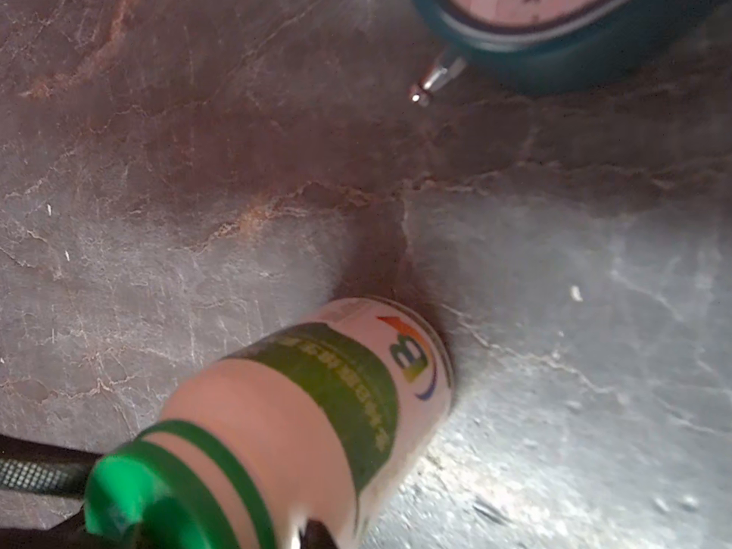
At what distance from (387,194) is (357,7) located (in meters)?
0.06

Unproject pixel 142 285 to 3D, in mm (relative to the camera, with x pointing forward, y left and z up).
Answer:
(235, 111, -5)

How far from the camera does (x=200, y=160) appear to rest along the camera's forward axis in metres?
0.20

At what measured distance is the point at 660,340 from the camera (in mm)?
150

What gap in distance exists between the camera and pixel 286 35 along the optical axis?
0.581ft

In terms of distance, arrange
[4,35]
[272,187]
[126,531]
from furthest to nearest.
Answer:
[4,35], [272,187], [126,531]

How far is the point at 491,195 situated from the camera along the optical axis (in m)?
0.16

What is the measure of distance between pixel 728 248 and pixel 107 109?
23.0 centimetres

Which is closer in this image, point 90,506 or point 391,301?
point 90,506

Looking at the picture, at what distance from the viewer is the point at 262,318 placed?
0.20 metres

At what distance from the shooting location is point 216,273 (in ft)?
0.69

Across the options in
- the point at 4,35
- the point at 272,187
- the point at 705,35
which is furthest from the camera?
the point at 4,35

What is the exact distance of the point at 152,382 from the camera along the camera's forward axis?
0.804 ft

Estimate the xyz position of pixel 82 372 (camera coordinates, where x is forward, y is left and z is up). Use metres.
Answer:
(0.275, 0.169, -0.056)

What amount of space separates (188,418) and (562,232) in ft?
0.35

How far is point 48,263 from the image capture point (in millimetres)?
274

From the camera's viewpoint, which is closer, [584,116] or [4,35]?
[584,116]

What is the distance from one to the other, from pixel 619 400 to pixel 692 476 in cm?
2.1

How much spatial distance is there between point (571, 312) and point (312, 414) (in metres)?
0.08

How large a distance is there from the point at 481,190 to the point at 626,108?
36 millimetres

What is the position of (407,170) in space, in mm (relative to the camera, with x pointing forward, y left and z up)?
(168, -10, 30)

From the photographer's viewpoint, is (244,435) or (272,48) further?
(272,48)

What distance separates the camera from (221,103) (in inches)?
7.66
